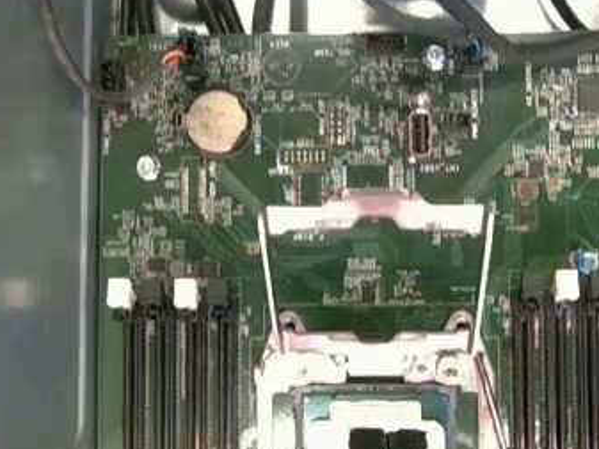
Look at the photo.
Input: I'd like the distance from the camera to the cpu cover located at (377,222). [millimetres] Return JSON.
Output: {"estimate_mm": 227}
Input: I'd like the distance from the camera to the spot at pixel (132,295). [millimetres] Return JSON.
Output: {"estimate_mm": 221}
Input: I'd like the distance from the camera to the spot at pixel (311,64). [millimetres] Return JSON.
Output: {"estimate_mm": 231}
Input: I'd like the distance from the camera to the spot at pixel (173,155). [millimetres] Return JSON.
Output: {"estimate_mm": 235}
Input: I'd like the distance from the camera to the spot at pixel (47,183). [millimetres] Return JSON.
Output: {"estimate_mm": 206}
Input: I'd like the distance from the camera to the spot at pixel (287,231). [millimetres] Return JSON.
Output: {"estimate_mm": 228}
